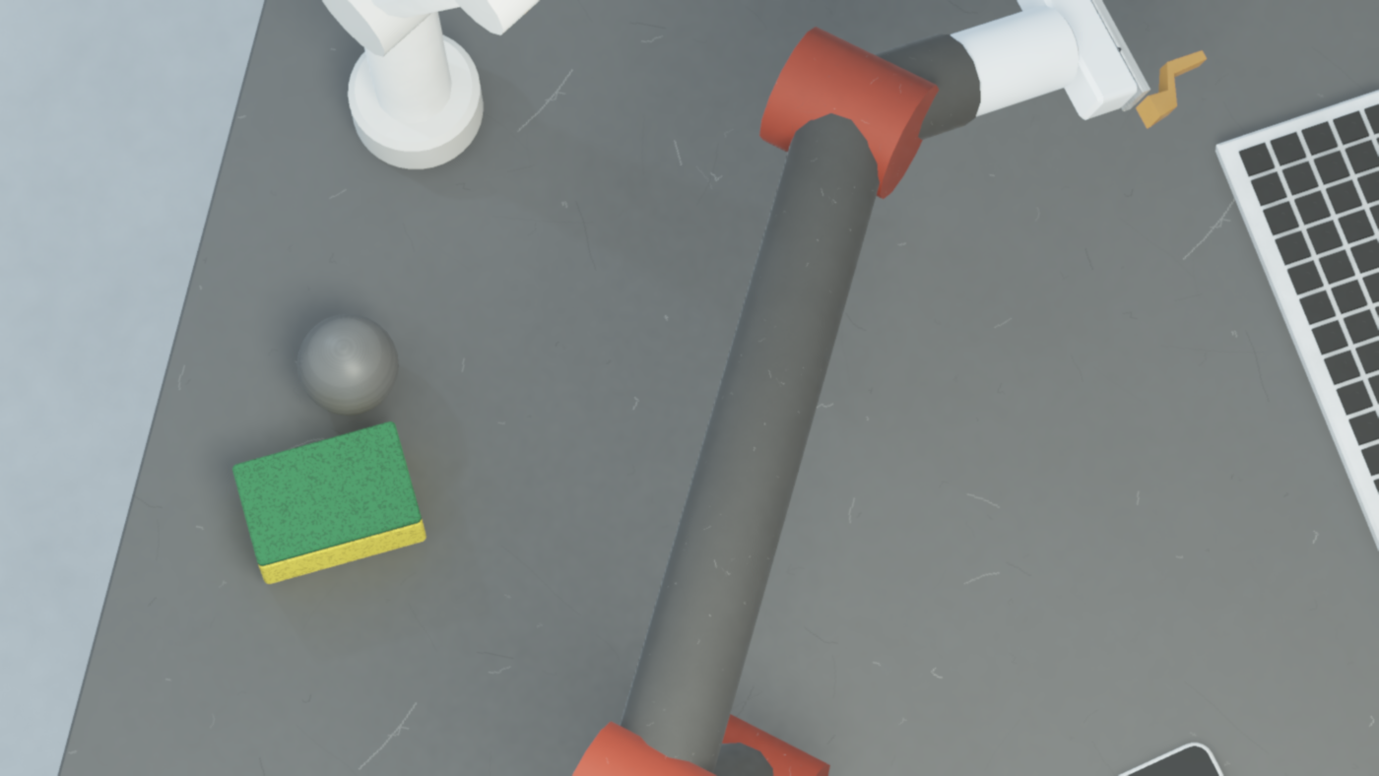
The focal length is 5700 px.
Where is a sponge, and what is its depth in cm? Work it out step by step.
Position in the image: (329, 502)
Opposite edges: (247, 525), (410, 480)
Span in the image = √((410 − 247)² + (525 − 480)²) = 169 px
True span ≈ 9.4 cm
Depth = focal length × true span / span in the image = 5700 × 9.4 / 169 = 317.0 cm
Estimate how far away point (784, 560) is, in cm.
317.0
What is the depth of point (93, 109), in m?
4.240
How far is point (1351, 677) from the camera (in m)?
3.135
